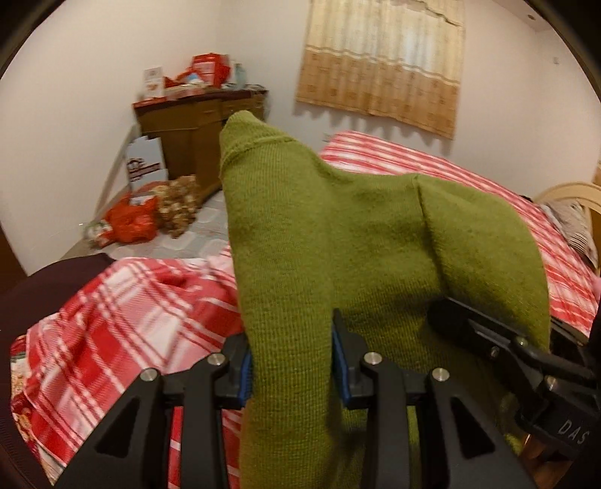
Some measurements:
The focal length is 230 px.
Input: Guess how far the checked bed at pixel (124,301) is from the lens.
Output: approximately 20.5 centimetres
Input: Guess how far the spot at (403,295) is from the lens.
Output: approximately 10.5 centimetres
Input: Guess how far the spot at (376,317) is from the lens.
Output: approximately 10.6 centimetres
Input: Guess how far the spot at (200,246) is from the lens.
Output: approximately 120.7 centimetres
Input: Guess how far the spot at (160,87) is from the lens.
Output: approximately 104.2 centimetres
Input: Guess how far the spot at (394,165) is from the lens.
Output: approximately 73.8 centimetres
